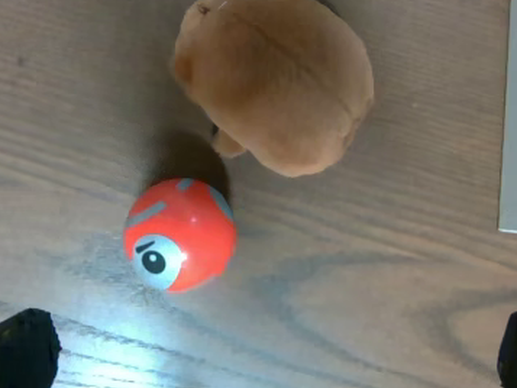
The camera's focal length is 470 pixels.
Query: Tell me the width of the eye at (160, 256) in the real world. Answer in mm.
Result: Around 25 mm across.
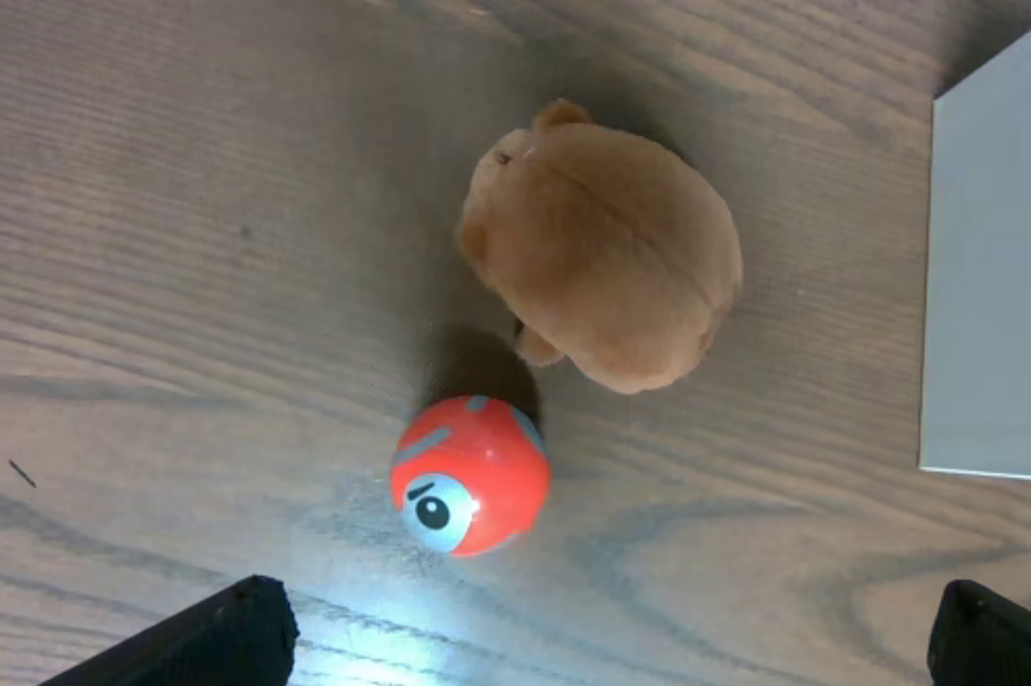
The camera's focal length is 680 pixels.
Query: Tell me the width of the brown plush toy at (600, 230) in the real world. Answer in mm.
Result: Around 102 mm across.
